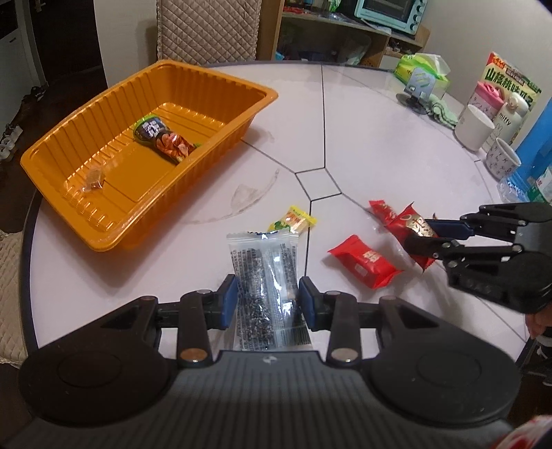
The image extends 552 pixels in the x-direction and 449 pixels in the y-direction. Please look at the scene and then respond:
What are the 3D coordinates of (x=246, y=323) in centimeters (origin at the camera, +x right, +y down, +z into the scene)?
(-1.4, 6.2, 14.2)

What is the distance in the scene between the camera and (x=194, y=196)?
27.5cm

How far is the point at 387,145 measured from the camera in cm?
38.6

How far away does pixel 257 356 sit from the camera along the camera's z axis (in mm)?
61

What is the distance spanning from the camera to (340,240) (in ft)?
0.879

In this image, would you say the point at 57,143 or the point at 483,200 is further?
the point at 483,200

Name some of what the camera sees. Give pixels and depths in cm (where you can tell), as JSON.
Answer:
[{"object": "bench", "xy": [362, 145], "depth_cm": 37.3}, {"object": "clear seed packet", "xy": [265, 276]}]

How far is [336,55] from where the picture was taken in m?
1.232

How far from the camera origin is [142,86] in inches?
12.38

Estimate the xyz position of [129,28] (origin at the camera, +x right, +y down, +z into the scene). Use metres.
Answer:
(-0.668, -0.906, 0.837)

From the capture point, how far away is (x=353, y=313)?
0.278 ft

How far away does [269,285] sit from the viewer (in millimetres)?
149

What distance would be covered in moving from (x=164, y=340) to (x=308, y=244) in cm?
16.6

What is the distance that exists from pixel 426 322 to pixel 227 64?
57.8cm

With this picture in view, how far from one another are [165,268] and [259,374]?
0.196 m

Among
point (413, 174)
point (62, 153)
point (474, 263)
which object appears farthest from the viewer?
point (413, 174)

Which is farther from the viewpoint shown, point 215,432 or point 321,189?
point 321,189

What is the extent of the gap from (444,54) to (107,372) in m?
1.589
